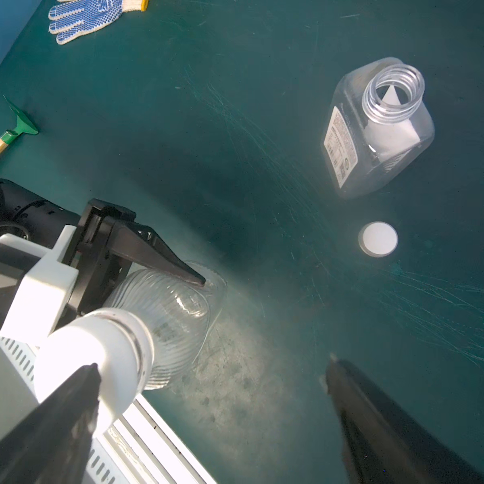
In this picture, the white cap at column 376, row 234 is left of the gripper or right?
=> right
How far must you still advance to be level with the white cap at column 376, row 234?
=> 233 millimeters
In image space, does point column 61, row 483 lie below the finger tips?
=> yes
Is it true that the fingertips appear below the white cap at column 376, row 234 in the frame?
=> yes
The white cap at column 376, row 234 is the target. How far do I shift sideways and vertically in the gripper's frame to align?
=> right: 197 millimeters, down: 69 millimeters
